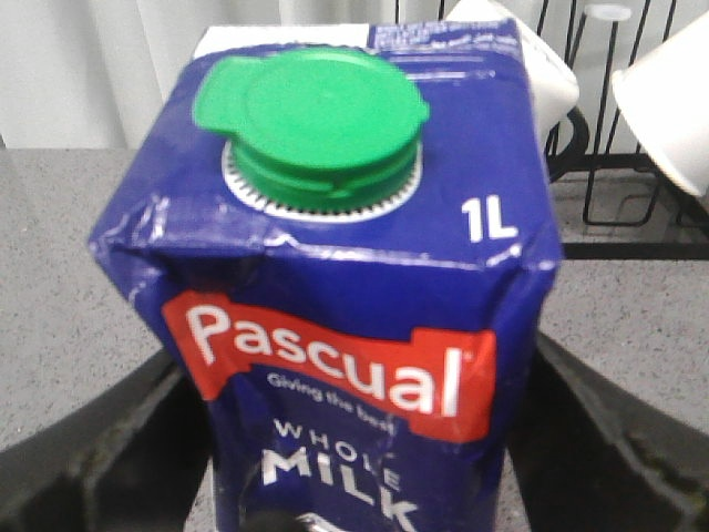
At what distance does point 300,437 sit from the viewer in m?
0.090

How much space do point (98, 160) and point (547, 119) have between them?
423 millimetres

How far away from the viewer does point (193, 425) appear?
0.311ft

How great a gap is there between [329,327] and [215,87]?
36 millimetres

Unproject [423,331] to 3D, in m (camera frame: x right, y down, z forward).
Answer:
(0.009, 0.011, 0.068)

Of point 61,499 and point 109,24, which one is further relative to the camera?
point 109,24

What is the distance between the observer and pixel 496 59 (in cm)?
8.7

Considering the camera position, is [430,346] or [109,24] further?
[109,24]

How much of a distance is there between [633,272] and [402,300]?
1.159ft

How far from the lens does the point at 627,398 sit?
3.17 inches

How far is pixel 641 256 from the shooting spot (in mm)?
377

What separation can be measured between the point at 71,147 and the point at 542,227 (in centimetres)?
58.6

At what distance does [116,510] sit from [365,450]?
0.120 feet

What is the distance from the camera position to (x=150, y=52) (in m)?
0.504

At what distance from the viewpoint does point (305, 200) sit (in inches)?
2.61

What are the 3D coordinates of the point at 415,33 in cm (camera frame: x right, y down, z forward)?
(1.1, -3.6, 9.6)

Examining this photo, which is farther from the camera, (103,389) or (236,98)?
(103,389)

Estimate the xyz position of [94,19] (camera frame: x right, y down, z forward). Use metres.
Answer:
(-0.238, -0.202, 0.499)

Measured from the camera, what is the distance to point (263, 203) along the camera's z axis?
0.069m

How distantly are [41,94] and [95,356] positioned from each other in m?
0.328

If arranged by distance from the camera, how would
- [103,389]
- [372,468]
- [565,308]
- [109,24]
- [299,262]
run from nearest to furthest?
[299,262] → [372,468] → [103,389] → [565,308] → [109,24]

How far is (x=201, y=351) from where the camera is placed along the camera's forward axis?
3.14 inches

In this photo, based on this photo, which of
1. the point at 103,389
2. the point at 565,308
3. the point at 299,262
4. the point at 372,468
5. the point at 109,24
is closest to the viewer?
the point at 299,262
